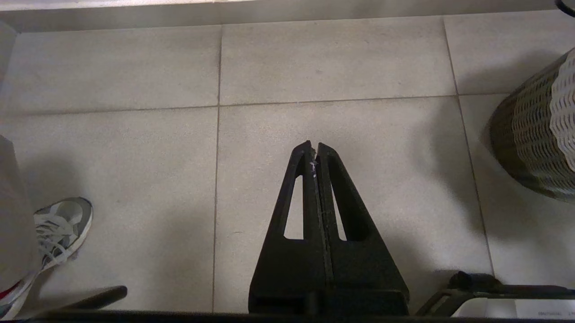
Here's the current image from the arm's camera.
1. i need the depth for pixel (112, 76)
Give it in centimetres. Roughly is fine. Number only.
76
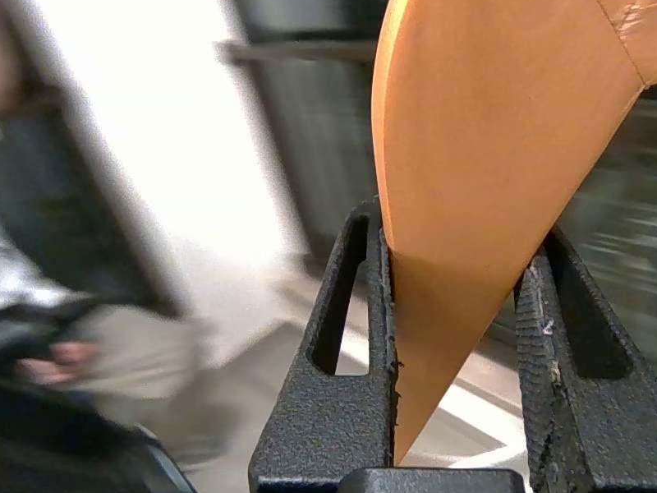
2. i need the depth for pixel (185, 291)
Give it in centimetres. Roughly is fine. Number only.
190
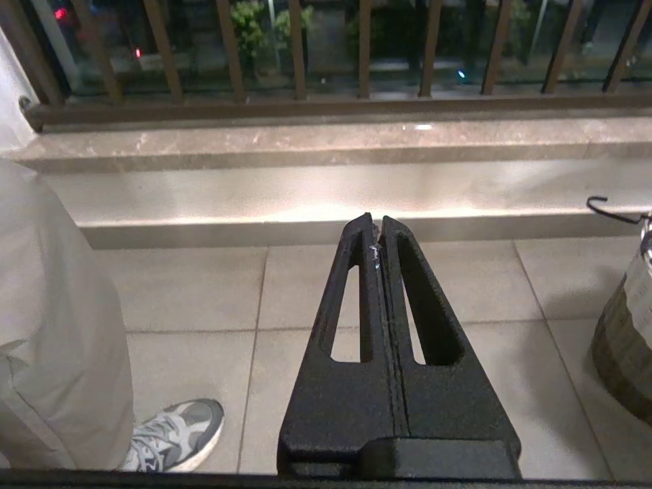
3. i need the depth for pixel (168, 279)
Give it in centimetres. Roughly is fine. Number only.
101
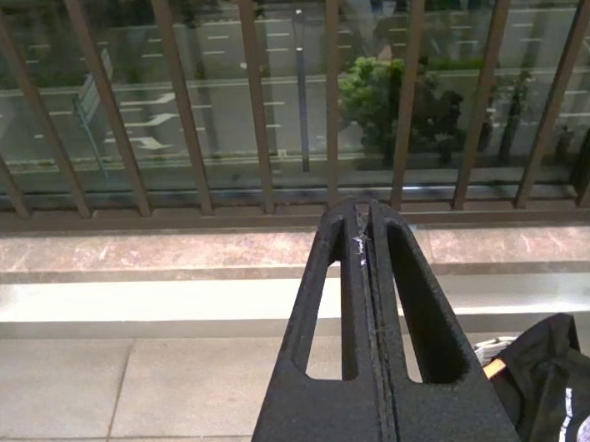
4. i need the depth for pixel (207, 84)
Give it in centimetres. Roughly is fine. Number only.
93
